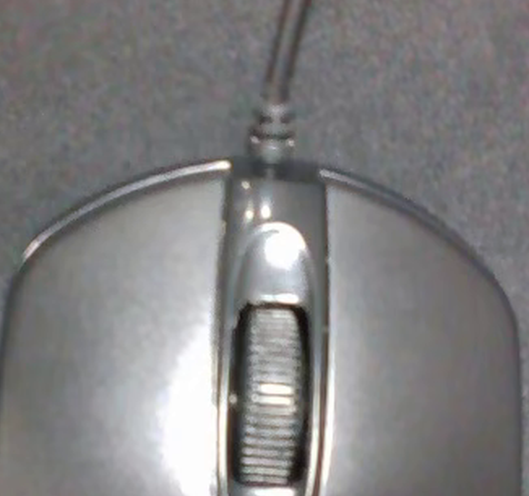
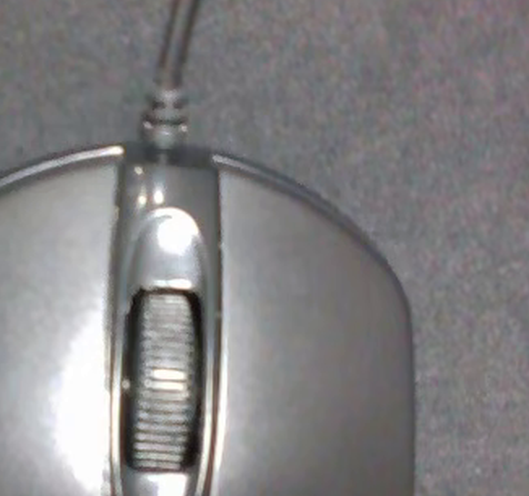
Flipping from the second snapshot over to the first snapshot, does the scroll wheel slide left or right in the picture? Right
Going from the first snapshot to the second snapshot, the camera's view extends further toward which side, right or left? Right
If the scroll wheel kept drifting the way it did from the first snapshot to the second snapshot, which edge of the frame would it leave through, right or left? Left
